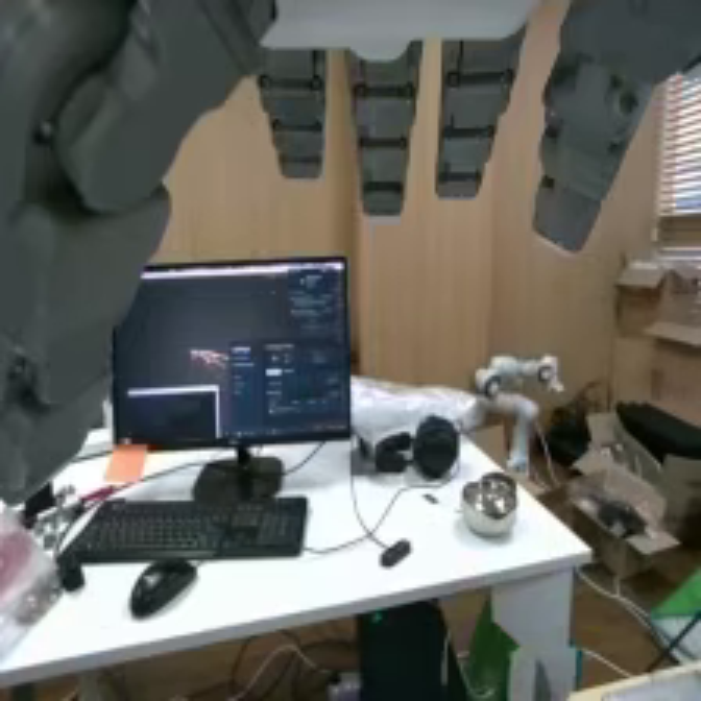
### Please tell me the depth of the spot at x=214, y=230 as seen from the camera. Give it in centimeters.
267.5 cm

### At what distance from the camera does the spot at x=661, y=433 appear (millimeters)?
2154 mm

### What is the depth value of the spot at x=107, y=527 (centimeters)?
86.2 cm

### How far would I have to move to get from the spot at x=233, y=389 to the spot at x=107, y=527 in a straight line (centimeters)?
32.6 cm

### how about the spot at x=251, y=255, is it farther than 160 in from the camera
nope

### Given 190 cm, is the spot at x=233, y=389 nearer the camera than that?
yep

